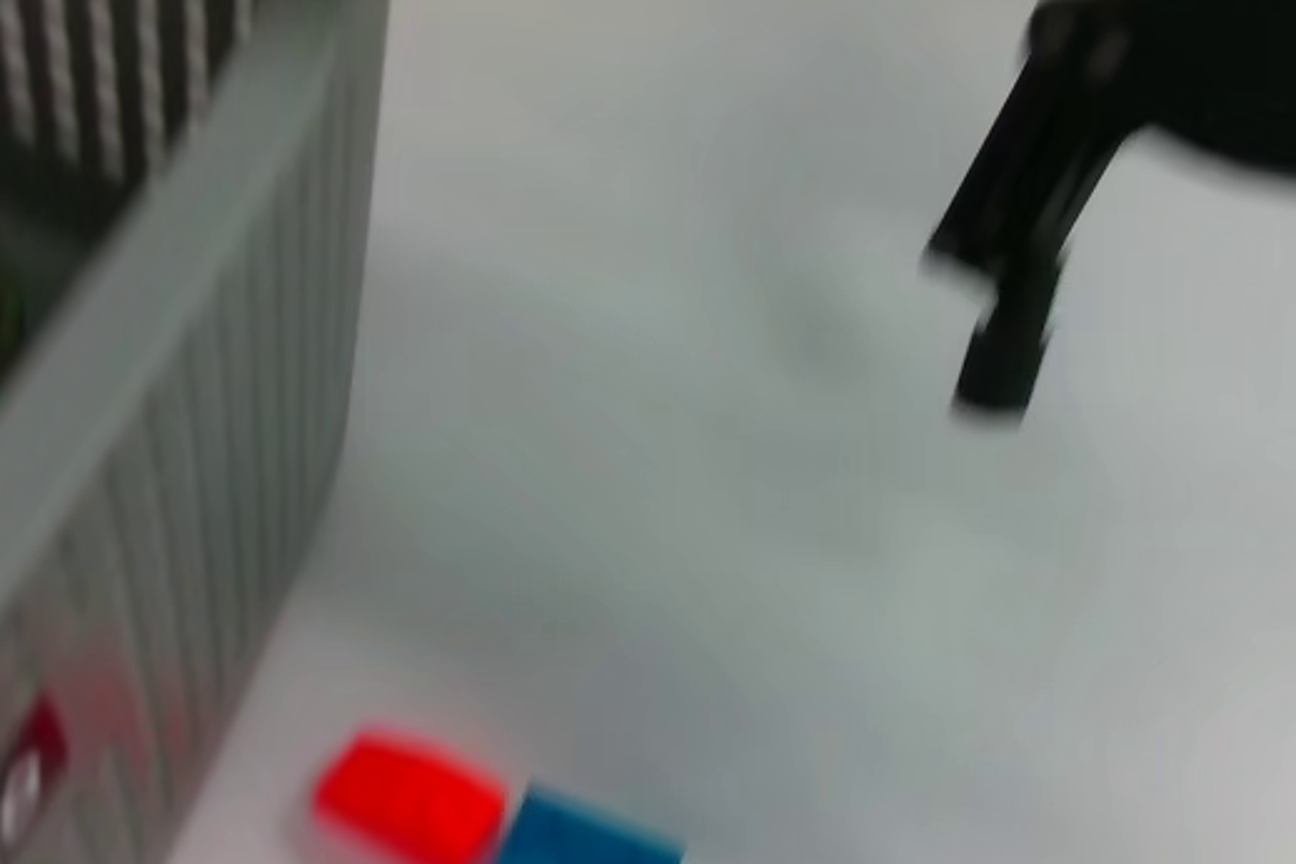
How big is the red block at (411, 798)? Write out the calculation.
Actual span ~ 3.2 cm
Edge pixels: (340, 758), (489, 843)
Apparent span = sqrt((489 - 340)**2 + (843 - 758)**2) = 172 px
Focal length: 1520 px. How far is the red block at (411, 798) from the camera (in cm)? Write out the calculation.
Distance = focal length * actual span / apparent span = 1520 * 3.2 / 172 = 28.3 cm
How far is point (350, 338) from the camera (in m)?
0.282
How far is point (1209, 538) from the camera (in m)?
0.365
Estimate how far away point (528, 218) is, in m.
0.380
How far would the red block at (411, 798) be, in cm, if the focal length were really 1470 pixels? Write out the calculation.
Distance = focal length * actual span / apparent span = 1470 * 3.2 / 172 = 27.3 cm
